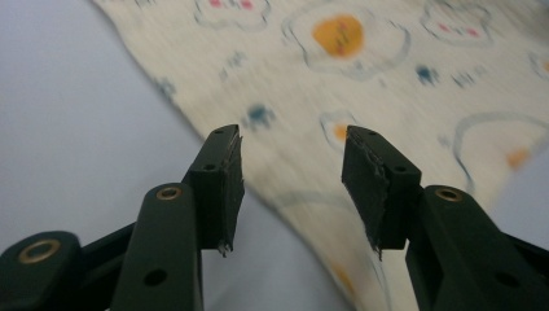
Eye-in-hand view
* **distant one of the surface at (29, 125), the surface at (444, 233):** The surface at (29, 125).
* **the surface at (311, 180) distance from the surface at (522, 207):** 10.9 cm.
* **the surface at (370, 252) camera distance:** 12.4 cm.
* **the surface at (134, 135) distance from viewpoint:** 14.4 cm.
* **the surface at (394, 78)/the surface at (311, 180) farther from lens:** The surface at (394, 78).
* **depth of the surface at (522, 207):** 14.2 cm.
